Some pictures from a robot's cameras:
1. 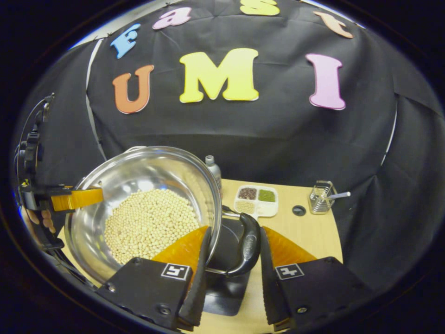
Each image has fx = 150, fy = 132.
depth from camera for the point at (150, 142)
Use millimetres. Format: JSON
{"estimate_mm": 790}
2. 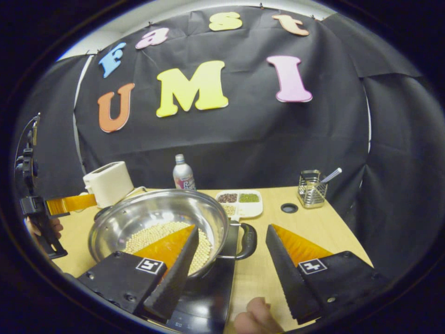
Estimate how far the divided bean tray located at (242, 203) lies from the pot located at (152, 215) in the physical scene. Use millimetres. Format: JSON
{"estimate_mm": 276}
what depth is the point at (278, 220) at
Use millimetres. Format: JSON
{"estimate_mm": 367}
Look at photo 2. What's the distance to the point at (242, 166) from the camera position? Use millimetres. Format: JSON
{"estimate_mm": 685}
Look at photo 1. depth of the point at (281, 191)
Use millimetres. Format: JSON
{"estimate_mm": 576}
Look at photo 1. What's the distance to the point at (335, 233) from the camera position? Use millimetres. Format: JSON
{"estimate_mm": 349}
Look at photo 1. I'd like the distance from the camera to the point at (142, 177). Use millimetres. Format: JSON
{"estimate_mm": 260}
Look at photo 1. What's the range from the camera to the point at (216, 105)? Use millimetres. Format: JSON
{"estimate_mm": 614}
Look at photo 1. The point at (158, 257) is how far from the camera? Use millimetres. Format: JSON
{"estimate_mm": 78}
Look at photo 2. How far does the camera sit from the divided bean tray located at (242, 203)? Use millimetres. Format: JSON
{"estimate_mm": 463}
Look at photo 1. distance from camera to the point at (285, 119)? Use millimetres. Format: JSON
{"estimate_mm": 565}
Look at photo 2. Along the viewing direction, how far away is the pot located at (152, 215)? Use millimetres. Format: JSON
{"estimate_mm": 325}
